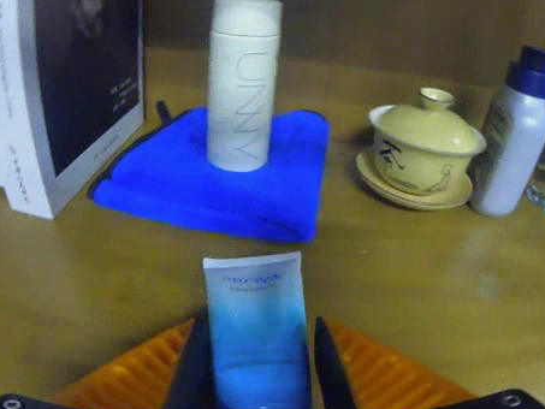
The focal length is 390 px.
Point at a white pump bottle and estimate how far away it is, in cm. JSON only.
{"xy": [244, 21], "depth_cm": 20.8}
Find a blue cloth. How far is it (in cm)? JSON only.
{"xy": [165, 187], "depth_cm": 22.6}
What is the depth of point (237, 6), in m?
0.205
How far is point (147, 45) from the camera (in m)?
0.319
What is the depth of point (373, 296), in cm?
18.3
